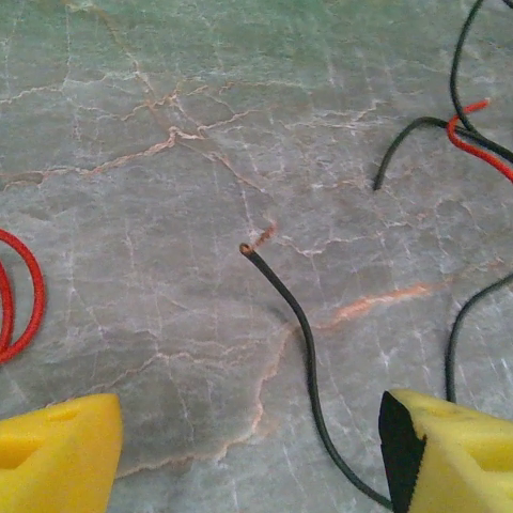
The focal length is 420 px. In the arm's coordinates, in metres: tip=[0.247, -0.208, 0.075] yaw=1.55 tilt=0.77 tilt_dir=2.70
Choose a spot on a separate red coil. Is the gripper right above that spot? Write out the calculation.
Separate red coil: at (6, 290)
Going straight down, the gripper lands at: (186, 392)
Gap right in the image ≈ -0.062 m
Gap up in the image ≈ 0.036 m
Image right, in the arm's axes = (cos(yaw), sin(yaw)) = (cos(1.55), sin(1.55)) = (0.021, 1.000)
Image up, in the arm's axes = (-sin(yaw), cos(yaw)) = (-1.000, 0.021)
Move = gap right × image right + gap up × image up = -0.062 × (0.021, 1.000) + 0.036 × (-1.000, 0.021) = (-0.037, -0.061) m
Target = tip + move = (0.247, -0.208) + (-0.037, -0.061) = (0.210, -0.269) m
Distance to move = √((-0.037)² + (-0.061)²) = 0.071 m
Lined up (within 0.02 m)? 0.071 ≥ 0.02, so no
